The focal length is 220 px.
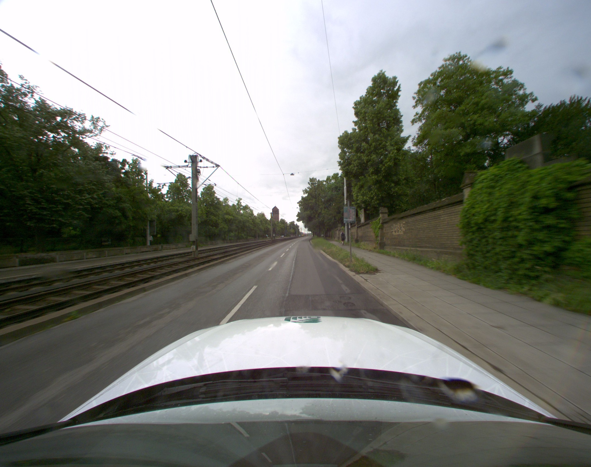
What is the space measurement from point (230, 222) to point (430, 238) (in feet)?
184

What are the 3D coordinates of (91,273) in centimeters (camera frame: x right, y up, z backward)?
(-892, -176, -947)

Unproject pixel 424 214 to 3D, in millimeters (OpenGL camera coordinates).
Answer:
(5373, 750, -9525)

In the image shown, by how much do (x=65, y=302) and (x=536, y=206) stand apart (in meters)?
11.4

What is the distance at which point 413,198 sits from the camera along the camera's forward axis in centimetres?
2727

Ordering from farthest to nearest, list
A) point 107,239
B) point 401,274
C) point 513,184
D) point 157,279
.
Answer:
point 107,239, point 157,279, point 401,274, point 513,184

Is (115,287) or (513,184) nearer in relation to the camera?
(513,184)

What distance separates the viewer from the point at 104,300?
17.0 feet

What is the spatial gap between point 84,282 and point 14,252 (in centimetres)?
2136

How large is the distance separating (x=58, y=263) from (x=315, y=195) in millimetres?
49114

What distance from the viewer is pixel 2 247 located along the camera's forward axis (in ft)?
70.7

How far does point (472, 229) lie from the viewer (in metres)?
6.12

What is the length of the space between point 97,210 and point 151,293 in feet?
70.5

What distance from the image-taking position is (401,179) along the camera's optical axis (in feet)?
61.3

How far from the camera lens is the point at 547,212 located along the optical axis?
4456mm

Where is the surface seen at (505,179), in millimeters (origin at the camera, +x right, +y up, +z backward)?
(5012, 1260, -5395)

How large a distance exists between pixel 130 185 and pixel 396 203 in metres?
27.8

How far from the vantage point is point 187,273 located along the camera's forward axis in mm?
8939

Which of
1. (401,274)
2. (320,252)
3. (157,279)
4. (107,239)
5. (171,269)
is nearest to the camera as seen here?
(401,274)

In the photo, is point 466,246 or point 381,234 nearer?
point 466,246

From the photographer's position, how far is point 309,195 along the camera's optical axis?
58344mm

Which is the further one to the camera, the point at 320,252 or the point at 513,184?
the point at 320,252

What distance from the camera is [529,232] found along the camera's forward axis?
4.60m
